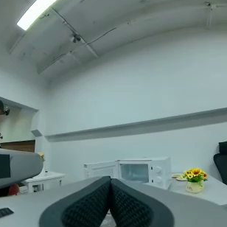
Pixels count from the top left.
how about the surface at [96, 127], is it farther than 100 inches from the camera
no
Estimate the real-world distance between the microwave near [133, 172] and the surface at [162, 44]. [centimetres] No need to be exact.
roughly 207 centimetres
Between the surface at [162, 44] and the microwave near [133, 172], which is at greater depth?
the surface at [162, 44]
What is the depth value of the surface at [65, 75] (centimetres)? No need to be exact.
roughly 275 centimetres
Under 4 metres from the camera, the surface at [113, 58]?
yes
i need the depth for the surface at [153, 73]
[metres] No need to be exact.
roughly 1.64 metres
